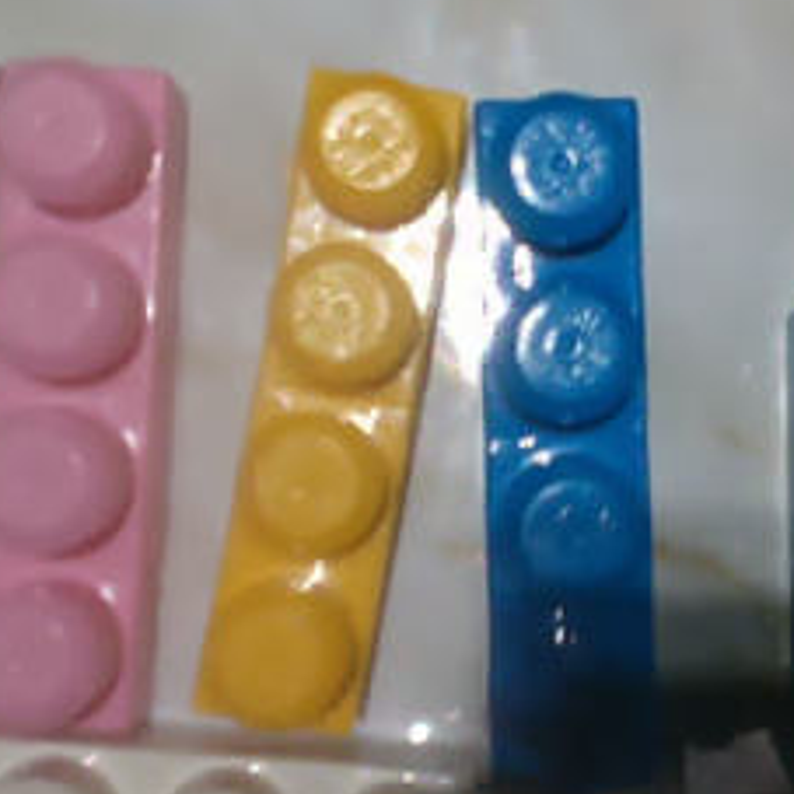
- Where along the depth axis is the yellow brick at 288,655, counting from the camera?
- I'd estimate 0.288 metres.
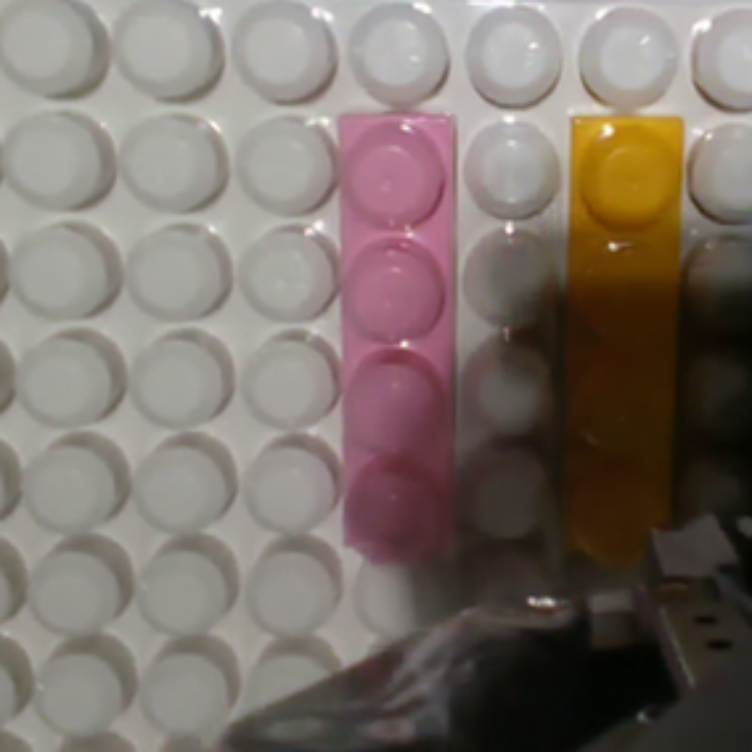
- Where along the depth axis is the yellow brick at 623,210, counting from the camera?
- I'd estimate 0.324 metres.
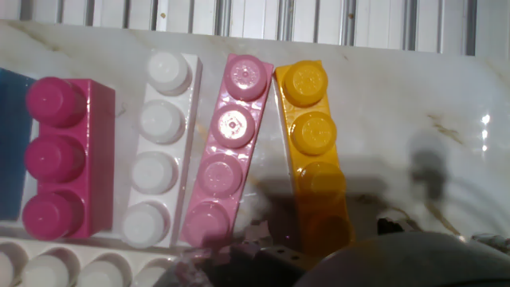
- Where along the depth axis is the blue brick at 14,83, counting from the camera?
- I'd estimate 0.228 metres.
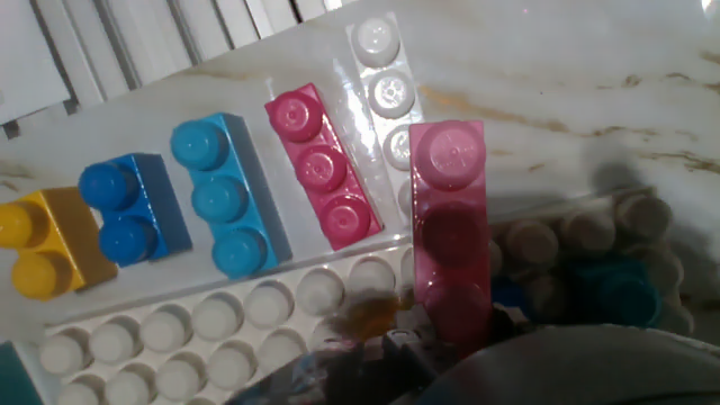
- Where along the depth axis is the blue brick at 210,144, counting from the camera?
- I'd estimate 0.273 metres.
